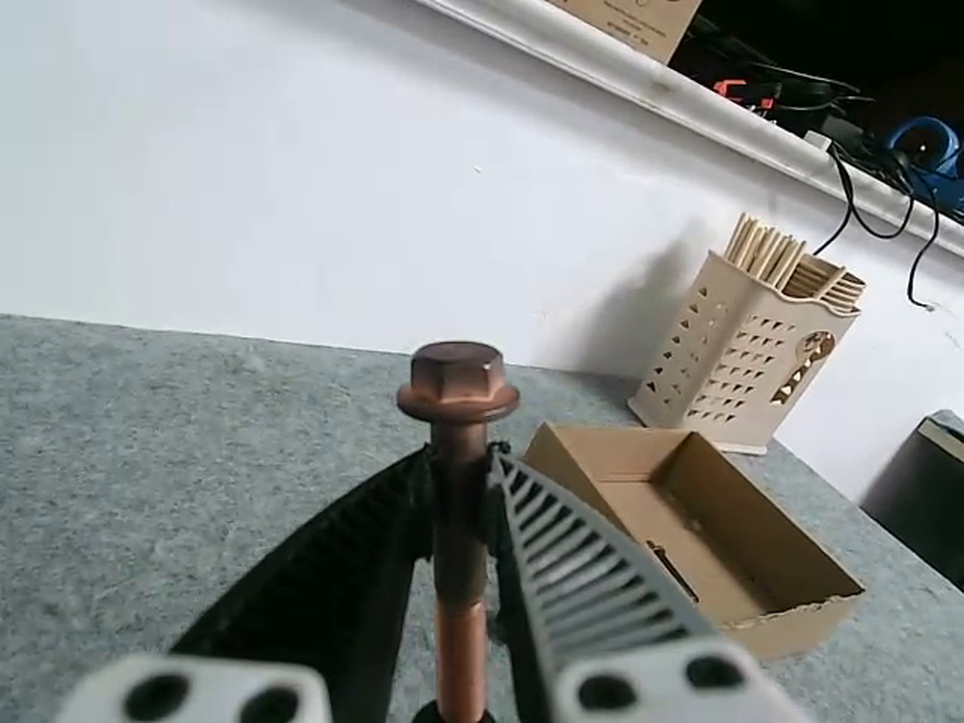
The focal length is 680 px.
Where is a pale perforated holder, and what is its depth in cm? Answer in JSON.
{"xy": [744, 347], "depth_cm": 57.5}
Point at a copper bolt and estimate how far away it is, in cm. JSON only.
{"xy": [457, 392], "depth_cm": 11.1}
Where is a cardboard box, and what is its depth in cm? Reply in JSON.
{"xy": [761, 579], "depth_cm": 44.9}
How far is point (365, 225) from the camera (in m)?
0.468
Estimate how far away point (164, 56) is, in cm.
36.2
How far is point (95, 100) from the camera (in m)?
0.357
